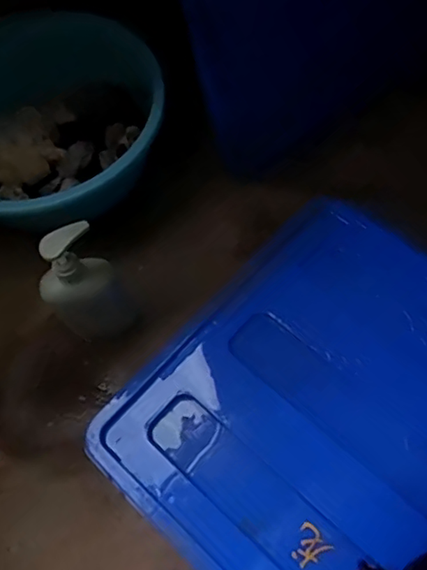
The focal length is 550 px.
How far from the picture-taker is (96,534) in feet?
2.182

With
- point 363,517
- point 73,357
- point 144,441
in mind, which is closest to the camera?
point 363,517

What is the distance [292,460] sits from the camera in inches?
26.64

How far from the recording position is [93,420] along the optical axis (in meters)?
0.714

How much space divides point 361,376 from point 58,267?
0.406 meters

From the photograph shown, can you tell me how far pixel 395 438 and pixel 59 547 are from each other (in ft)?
1.373

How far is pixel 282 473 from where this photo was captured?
2.196 feet

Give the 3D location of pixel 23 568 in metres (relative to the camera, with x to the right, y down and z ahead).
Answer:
(-0.213, 0.319, 0.652)

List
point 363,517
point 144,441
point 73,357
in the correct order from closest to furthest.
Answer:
point 363,517
point 144,441
point 73,357

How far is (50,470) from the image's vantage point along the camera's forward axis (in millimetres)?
715

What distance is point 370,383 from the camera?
2.355ft

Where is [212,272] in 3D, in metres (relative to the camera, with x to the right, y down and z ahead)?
(-0.001, -0.022, 0.974)

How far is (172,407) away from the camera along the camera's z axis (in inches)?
28.23

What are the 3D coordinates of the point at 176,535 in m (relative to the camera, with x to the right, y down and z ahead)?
(-0.041, 0.285, 0.644)

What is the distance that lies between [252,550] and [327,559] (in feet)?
0.278

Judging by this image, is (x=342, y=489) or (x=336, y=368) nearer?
(x=342, y=489)

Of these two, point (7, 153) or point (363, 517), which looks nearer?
point (363, 517)

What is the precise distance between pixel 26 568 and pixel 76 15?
0.711 m

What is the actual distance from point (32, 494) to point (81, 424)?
97 mm

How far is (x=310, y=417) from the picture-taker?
2.299 ft

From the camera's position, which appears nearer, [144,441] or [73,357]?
[144,441]

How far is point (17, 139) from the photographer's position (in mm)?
838

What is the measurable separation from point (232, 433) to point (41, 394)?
0.267 m
